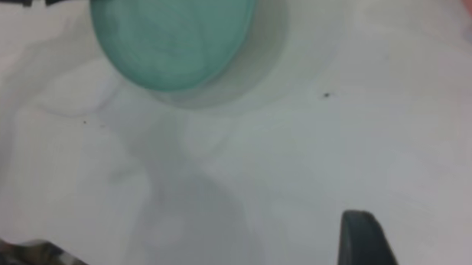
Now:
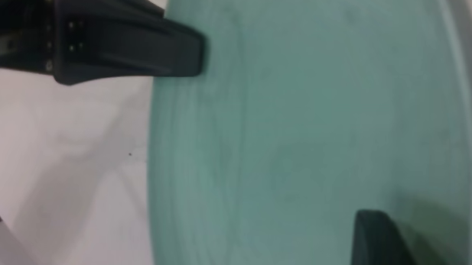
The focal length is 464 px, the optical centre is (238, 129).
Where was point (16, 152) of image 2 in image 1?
out of view
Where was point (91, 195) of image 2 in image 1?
[43, 162]
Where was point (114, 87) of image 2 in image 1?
[54, 65]
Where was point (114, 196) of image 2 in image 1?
[69, 160]
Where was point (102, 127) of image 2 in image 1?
[45, 101]
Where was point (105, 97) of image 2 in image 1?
[46, 75]
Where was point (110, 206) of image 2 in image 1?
[66, 169]
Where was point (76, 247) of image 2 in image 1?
[33, 208]
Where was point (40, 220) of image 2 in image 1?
out of view
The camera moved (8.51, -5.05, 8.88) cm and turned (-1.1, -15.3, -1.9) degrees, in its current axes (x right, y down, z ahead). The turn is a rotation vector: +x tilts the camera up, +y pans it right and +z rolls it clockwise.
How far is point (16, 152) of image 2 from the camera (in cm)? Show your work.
Same point in image 1: out of view, so can't triangulate
Depth ≈ 67.1 cm
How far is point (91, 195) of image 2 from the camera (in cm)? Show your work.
Same point in image 1: (43, 162)
Lens distortion: small
With the camera's turn undone = (43, 162) rotated by (1.1, 15.3, 1.9) degrees = (176, 147)
Disparity in x = 176 − 91 = 85 px
Pixels from centre = 176 − 238 = -62 px
Depth = (focal length × move right − pixels from centre × move ahead) ÷ disparity = (464 × 8.51 − (-62) × 8.88) ÷ 85 = (3948.64 − (-550.56)) ÷ 85 = 4499.2 ÷ 85 = 52.9 cm
